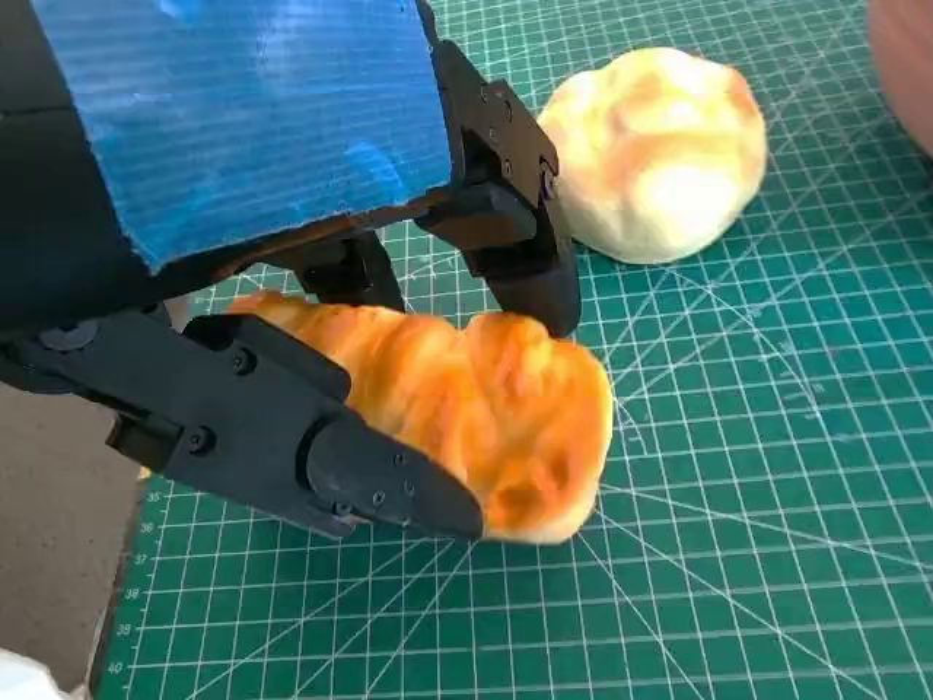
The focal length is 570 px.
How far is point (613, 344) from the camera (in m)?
0.190
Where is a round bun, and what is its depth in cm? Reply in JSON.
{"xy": [665, 145], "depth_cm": 17.5}
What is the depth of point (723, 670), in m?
0.140
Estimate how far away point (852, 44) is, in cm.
25.1
